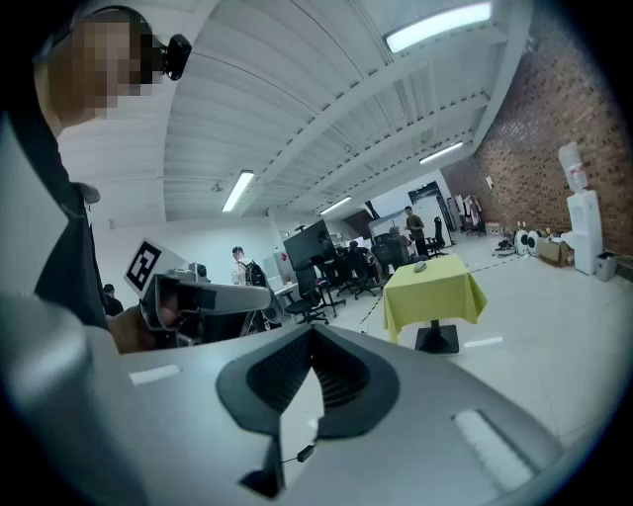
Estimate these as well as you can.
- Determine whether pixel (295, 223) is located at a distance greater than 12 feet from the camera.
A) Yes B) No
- A) Yes
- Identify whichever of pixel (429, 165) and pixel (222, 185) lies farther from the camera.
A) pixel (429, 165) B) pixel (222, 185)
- A) pixel (429, 165)
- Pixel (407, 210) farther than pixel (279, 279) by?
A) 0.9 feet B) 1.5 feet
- B) 1.5 feet
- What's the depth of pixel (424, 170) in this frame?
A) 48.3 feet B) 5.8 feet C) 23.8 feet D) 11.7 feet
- D) 11.7 feet
